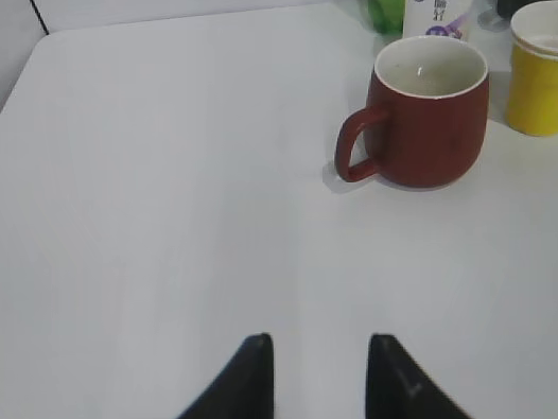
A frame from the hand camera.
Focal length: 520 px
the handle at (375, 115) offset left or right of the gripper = Right by 4.3cm.
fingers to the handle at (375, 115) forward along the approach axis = 26.1cm.
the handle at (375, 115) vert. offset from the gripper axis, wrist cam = Up by 2.0cm.
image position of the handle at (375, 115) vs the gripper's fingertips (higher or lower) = Higher.
